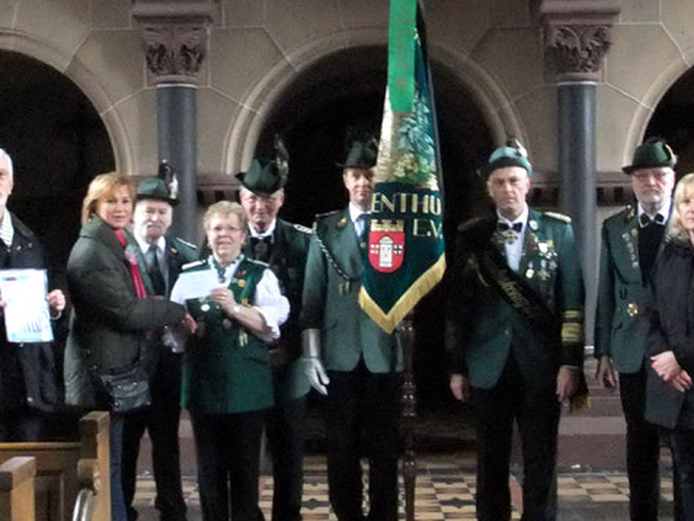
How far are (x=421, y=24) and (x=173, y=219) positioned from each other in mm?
2929

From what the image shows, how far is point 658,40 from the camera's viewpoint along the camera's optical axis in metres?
8.27

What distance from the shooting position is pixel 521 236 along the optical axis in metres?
5.43

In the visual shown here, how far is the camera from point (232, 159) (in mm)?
8255

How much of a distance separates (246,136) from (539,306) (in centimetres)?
336

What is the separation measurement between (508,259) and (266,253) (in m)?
1.07

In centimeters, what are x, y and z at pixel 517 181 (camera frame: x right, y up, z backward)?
(67, 31, -537)

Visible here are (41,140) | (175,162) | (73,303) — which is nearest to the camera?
(73,303)

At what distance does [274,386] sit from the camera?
19.0 feet

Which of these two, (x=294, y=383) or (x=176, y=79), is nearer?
(x=294, y=383)

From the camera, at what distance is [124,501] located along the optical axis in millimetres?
5593

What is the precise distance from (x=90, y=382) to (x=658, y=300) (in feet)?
7.15

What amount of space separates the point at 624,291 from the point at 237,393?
161 cm

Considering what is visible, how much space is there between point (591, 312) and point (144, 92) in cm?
299

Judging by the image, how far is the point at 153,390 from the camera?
5.77 metres

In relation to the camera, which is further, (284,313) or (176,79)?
(176,79)

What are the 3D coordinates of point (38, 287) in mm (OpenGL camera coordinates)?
(-1127, -99, -5003)

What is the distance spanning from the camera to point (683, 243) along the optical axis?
193 inches

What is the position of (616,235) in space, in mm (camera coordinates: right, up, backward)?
(1092, 103, -5521)

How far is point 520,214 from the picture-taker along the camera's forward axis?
5428mm

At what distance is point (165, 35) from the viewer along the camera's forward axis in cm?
810

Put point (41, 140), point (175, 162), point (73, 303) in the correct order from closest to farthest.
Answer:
1. point (73, 303)
2. point (175, 162)
3. point (41, 140)
